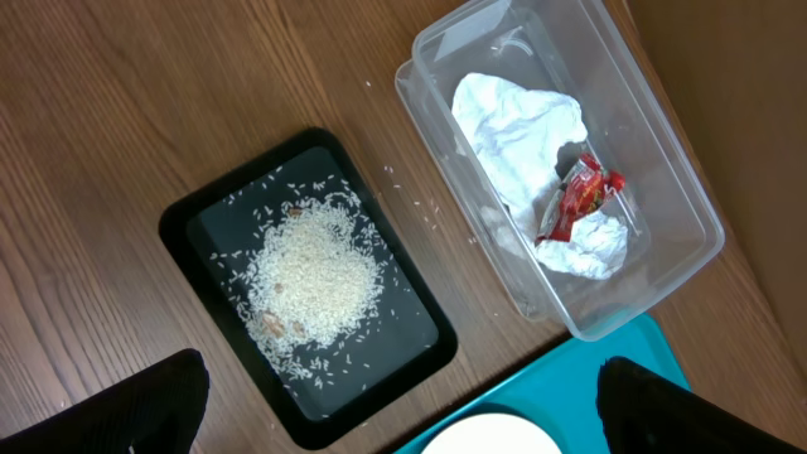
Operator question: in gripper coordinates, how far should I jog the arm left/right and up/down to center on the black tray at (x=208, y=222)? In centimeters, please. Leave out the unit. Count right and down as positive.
-19.8, 10.2

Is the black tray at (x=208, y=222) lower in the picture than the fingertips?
no

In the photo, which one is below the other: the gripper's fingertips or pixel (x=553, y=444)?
pixel (x=553, y=444)

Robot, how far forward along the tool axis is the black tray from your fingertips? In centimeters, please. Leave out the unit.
29.8

